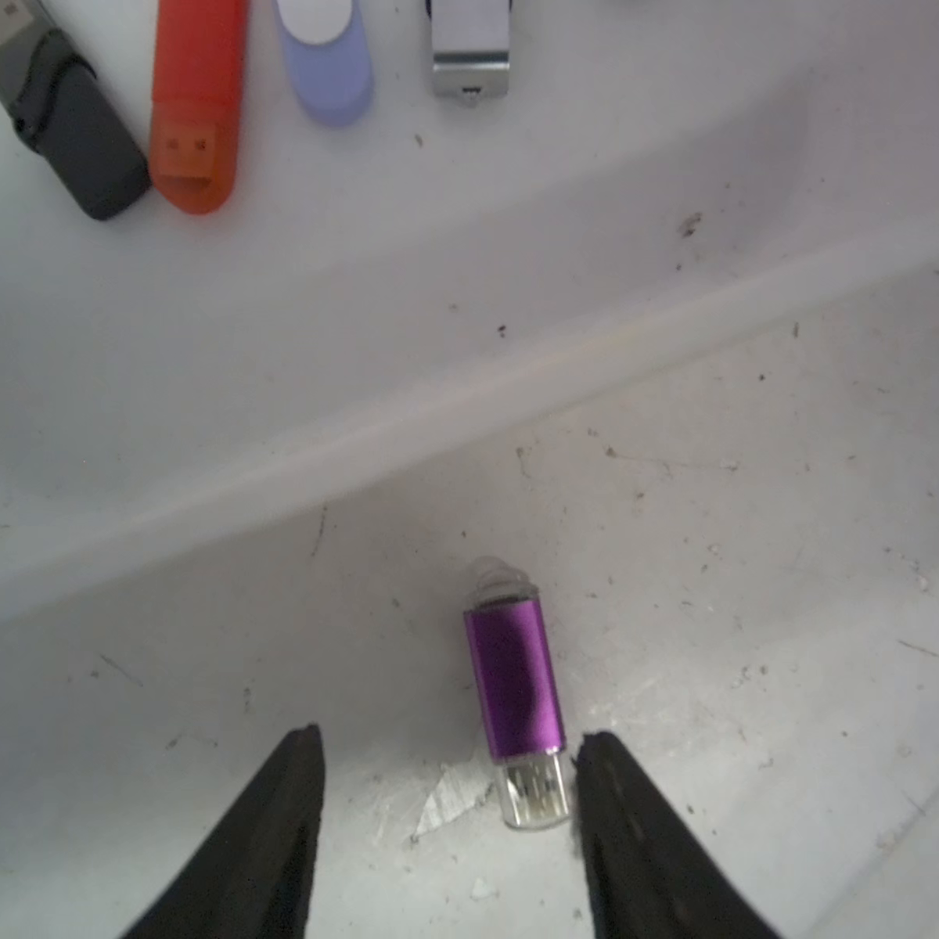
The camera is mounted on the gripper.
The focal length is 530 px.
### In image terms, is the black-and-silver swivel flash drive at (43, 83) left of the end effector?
Yes

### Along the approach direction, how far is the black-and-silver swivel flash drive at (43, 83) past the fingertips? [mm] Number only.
73

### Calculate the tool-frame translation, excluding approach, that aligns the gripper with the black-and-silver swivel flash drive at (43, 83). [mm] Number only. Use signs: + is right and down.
(-89, -105)

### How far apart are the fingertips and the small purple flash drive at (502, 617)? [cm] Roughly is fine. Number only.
3

